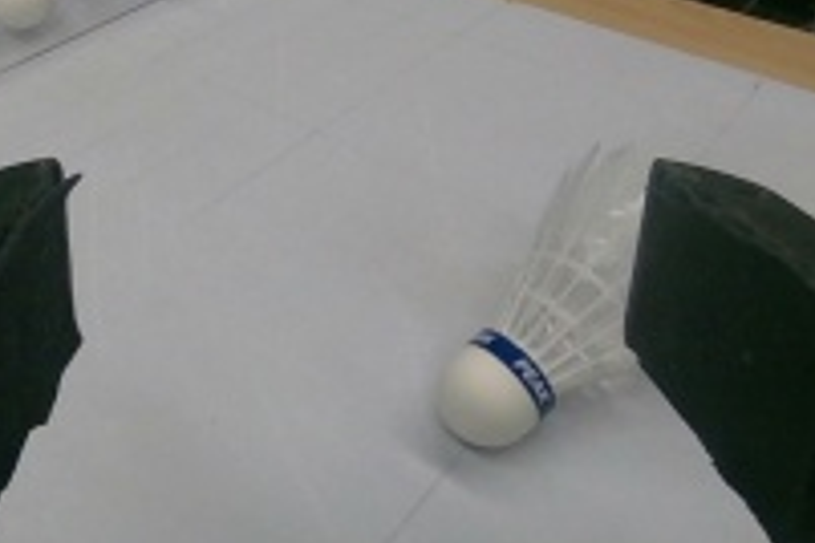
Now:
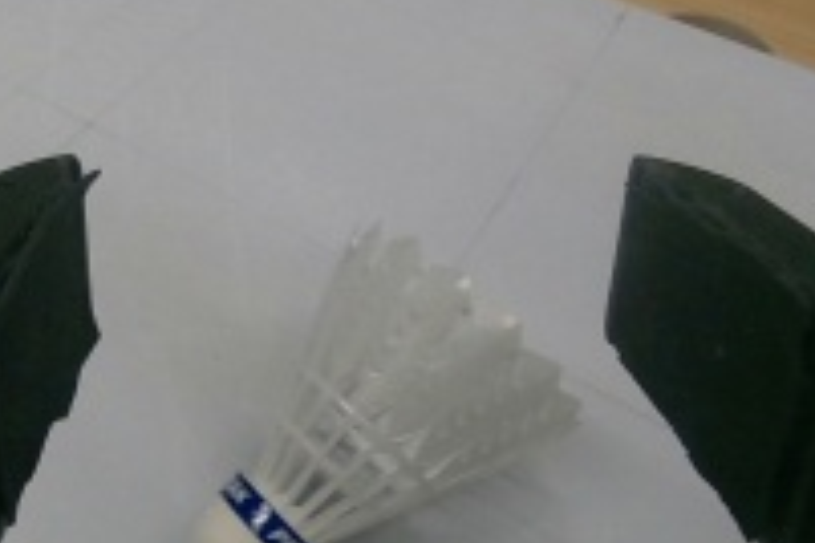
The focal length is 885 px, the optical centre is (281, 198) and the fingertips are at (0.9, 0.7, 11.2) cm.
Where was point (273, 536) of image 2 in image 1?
[518, 365]
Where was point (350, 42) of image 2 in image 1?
[527, 89]
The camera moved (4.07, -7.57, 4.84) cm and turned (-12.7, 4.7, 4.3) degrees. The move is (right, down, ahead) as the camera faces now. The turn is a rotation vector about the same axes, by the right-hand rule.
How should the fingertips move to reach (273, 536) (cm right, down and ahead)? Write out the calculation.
Same point in image 1: (518, 365)
Lens distortion: small
Corrected for the turn = (518, 365) rotated by (12.7, -4.7, -4.3) degrees = (443, 151)
Disparity in y = 151 - 536 = -385 px
Pixels from centre = 151 - 198 = -47 px
Depth = (focal length * move down - pixels from centre * move ahead) / disparity = (885 * (-7.57) - (-47) * 4.84) / (-385) = (-6699.45 - (-227.48)) / (-385) = -6471.97 / (-385) = 16.8 cm
Right of the camera = (x - centre x) * depth / focal length = (273 - 281) * 16.8 / 885 = -0.2 cm
Down from the camera = (y - centre y) * depth / focal length = (536 - 198) * 16.8 / 885 = 6.4 cm
From the fingertips = (right, down, depth) - fingertips = (-0.2, 6.4, 16.8) - (0.9, 0.7, 11.2) = (-1.1, 5.7, 5.6) cm
Would the fingertips close on that exact spot? no
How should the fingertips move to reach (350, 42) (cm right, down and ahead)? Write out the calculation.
Same point in image 1: (527, 89)
Lens distortion: small
Corrected for the turn = (527, 89) rotated by (12.7, -4.7, -4.3) degrees = (445, -131)
Disparity in y = -131 - 42 = -173 px
Pixels from centre = -131 - 198 = -329 px
Depth = (focal length * move down - pixels from centre * move ahead) / disparity = (885 * (-7.57) - (-329) * 4.84) / (-173) = (-6699.45 - (-1592.36)) / (-173) = -5107.09 / (-173) = 29.5 cm
Right of the camera = (x - centre x) * depth / focal length = (350 - 281) * 29.5 / 885 = 2.3 cm
Down from the camera = (y - centre y) * depth / focal length = (42 - 198) * 29.5 / 885 = -5.2 cm
From the fingertips = (right, down, depth) - fingertips = (2.3, -5.2, 29.5) - (0.9, 0.7, 11.2) = (1.4, -5.9, 18.3) cm
Would the fingertips close on that exact spot? no
